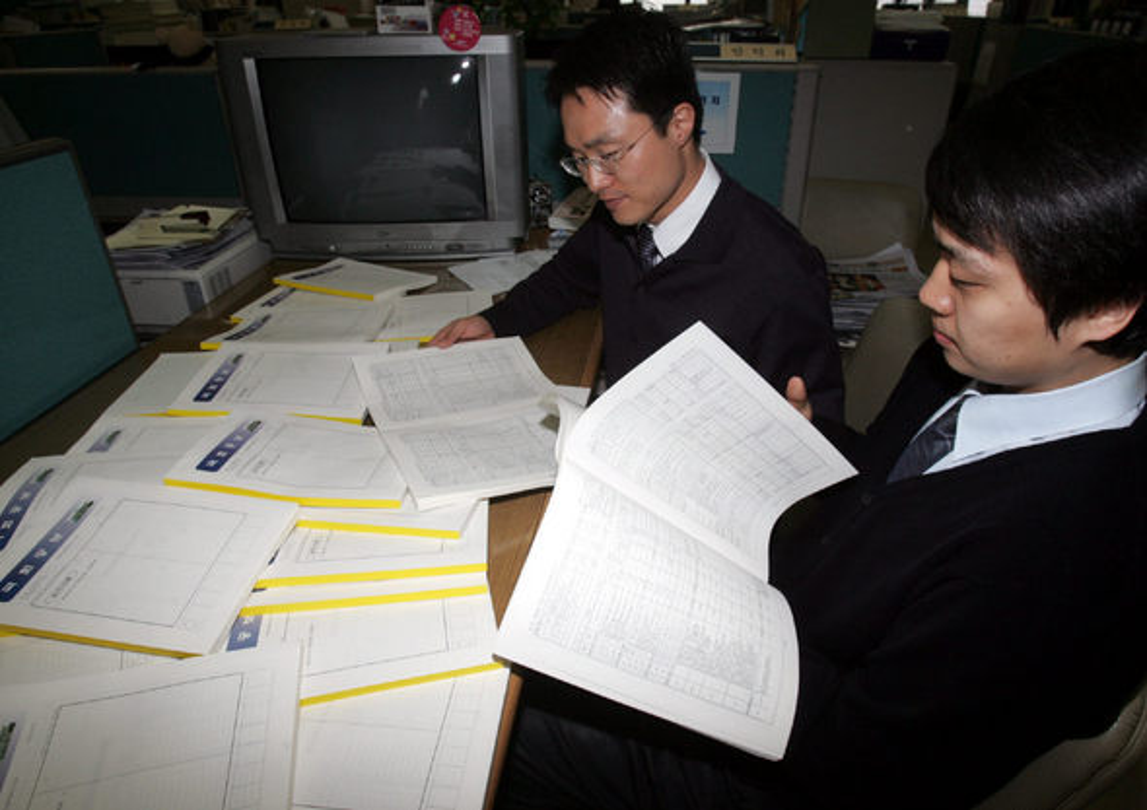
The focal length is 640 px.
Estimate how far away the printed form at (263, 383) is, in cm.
107.3
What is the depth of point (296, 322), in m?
1.293
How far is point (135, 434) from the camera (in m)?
0.958
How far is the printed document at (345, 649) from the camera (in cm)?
66.7
